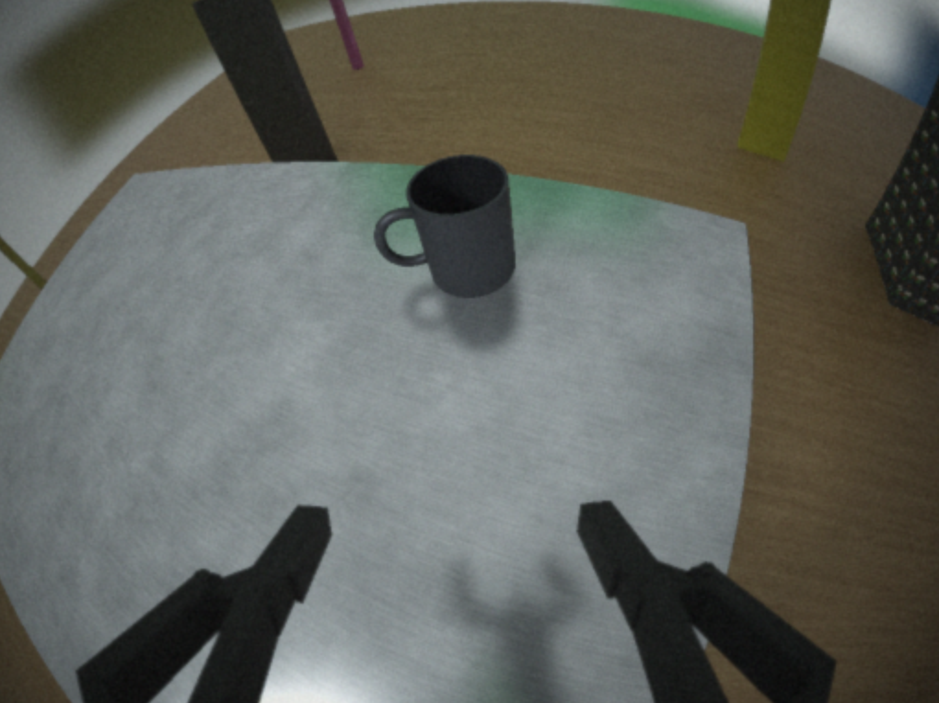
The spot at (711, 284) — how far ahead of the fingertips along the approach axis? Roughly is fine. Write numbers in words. Twenty-two centimetres.
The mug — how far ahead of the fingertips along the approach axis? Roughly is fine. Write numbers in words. Twenty centimetres.
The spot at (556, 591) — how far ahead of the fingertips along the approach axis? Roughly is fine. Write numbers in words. Nine centimetres.
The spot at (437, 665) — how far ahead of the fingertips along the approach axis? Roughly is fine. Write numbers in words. Seven centimetres.
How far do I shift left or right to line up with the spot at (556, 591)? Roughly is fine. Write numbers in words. Seven centimetres right.
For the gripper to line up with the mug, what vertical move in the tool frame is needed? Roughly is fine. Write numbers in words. Ten centimetres up.
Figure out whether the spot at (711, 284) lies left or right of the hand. Right.
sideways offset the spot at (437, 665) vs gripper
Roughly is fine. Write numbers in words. One centimetre left.
